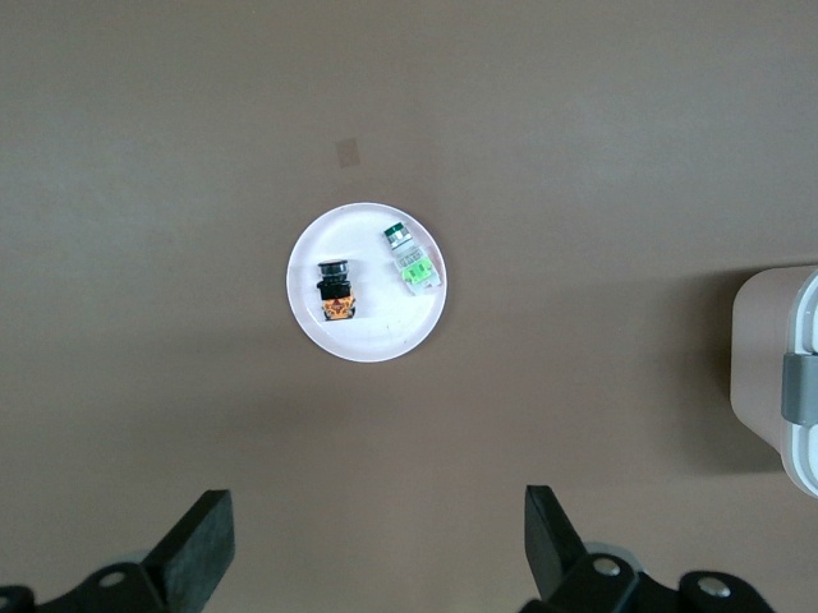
The approach-axis offset between the TCP and the orange switch at (336,290) is 40 centimetres.
Relative to the end effector, the orange switch at (336,290) falls on the left.
